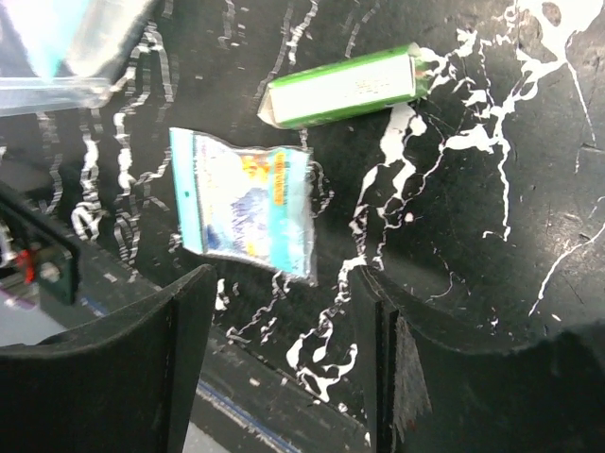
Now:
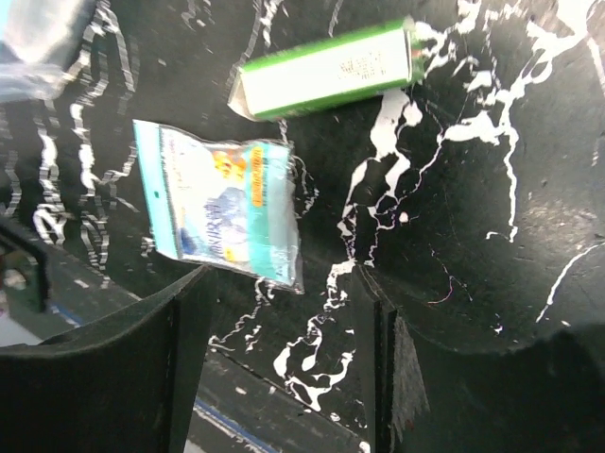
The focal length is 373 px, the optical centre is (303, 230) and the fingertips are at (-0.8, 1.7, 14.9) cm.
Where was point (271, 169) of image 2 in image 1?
[292, 172]
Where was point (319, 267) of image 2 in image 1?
[331, 262]
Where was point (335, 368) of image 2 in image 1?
[343, 359]
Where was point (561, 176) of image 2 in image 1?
[547, 182]
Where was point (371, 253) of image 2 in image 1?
[379, 250]
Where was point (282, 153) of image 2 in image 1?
[302, 158]
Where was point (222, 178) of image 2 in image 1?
[248, 179]
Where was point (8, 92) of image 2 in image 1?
[59, 102]
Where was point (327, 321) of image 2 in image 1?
[338, 314]
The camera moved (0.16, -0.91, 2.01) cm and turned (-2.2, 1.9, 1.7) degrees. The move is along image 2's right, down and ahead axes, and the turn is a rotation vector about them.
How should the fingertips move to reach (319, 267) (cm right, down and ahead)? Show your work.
Same point in image 1: (331, 262)
Lens distortion: small
Corrected for the turn = (331, 262) rotated by (2.2, -1.9, -1.7) degrees = (319, 247)
Shift in y = 247 - 267 = -20 px
Pixels from centre = 247 - 230 = 17 px
Depth = (focal length × move down - pixels from centre × move ahead) / shift = (373 × (-0.91) - 17 × 2.01) / (-20) = (-339.43 - 34.17) / (-20) = -373.6 / (-20) = 18.7 cm
Right of the camera = (x - centre x) × depth / focal length = (319 - 303) × 18.7 / 373 = 0.8 cm
Down from the camera = (y - centre y) × depth / focal length = (267 - 230) × 18.7 / 373 = 1.9 cm
Offset = (right, down, depth) - fingertips = (0.8, 1.9, 18.7) - (-0.8, 1.7, 14.9) = (1.6, 0.2, 3.8) cm
Between the fingers? no
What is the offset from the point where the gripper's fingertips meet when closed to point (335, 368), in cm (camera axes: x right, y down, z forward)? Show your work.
Same point in image 1: (343, 359)
Lens distortion: small
Corrected for the turn = (343, 359) rotated by (2.2, -1.9, -1.7) degrees = (334, 342)
Shift in y = 342 - 368 = -26 px
Pixels from centre = 342 - 230 = 112 px
Depth = (focal length × move down - pixels from centre × move ahead) / shift = (373 × (-0.91) - 112 × 2.01) / (-26) = (-339.43 - 225.12) / (-26) = -564.55 / (-26) = 21.7 cm
Right of the camera = (x - centre x) × depth / focal length = (335 - 303) × 21.7 / 373 = 1.9 cm
Down from the camera = (y - centre y) × depth / focal length = (368 - 230) × 21.7 / 373 = 8.0 cm
Offset = (right, down, depth) - fingertips = (1.9, 8.0, 21.7) - (-0.8, 1.7, 14.9) = (2.7, 6.3, 6.8) cm
Between the fingers? no
